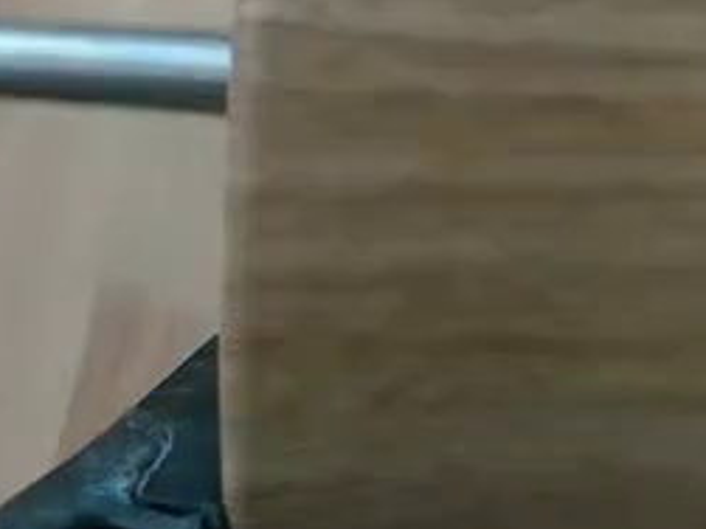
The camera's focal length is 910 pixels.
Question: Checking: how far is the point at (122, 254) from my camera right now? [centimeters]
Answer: 20.1 centimeters.

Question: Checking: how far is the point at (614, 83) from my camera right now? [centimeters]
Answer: 5.5 centimeters.

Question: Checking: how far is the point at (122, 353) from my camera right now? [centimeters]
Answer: 20.7 centimeters.

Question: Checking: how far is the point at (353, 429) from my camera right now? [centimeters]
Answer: 6.1 centimeters.

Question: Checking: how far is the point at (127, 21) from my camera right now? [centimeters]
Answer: 18.8 centimeters.

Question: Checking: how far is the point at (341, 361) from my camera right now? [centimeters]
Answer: 5.9 centimeters.

